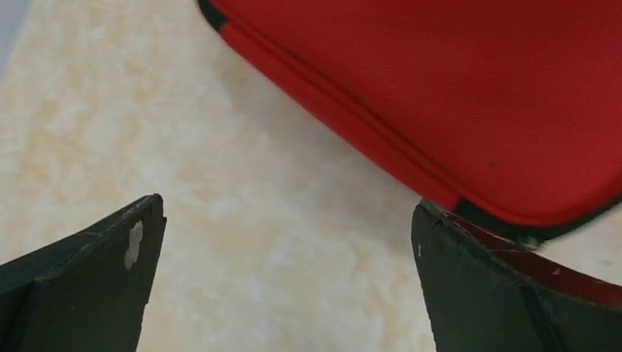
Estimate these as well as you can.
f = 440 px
[request] Estimate depth: the spot at pixel column 61, row 310. Roughly is fine.
[reply] 8 cm
[request] For this image, determine the depth of the spot at pixel column 525, row 215. Roughly is fine.
[reply] 19 cm
[request] how far away is the spot at pixel column 29, row 4 from the camera in this shot
Roughly is fine.
[reply] 41 cm
